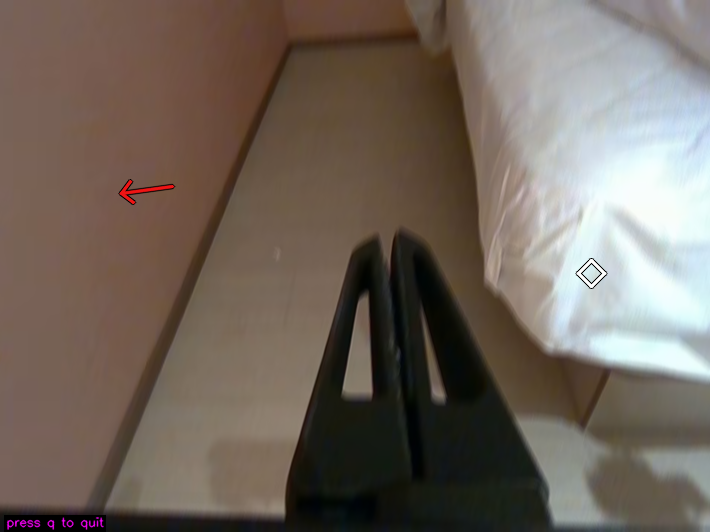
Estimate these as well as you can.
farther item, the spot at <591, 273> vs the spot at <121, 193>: spot at <121, 193>
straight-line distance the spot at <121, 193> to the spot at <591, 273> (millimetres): 864
